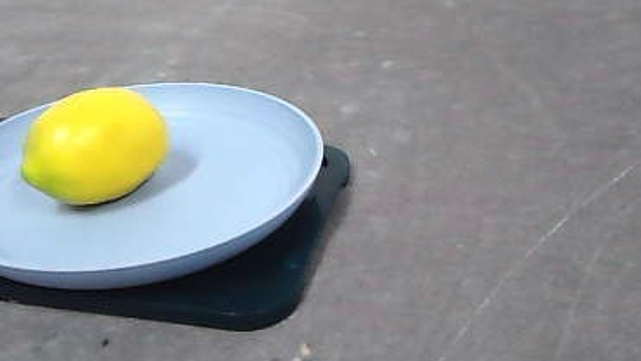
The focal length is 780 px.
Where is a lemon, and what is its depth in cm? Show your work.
Pixel: (97, 142)
Edge pixels: (46, 193), (143, 96)
Span in the image = sqrt((143 - 46)**2 + (193 - 96)**2) = 137 px
Physical span ~ 7.0 cm
Depth = focal length * physical span / span in the image = 780 * 7.0 / 137 = 39.9 cm
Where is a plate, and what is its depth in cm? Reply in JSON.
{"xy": [239, 168], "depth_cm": 42.8}
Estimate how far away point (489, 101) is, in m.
0.519
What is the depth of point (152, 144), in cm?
40.0
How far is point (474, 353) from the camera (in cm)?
31.6
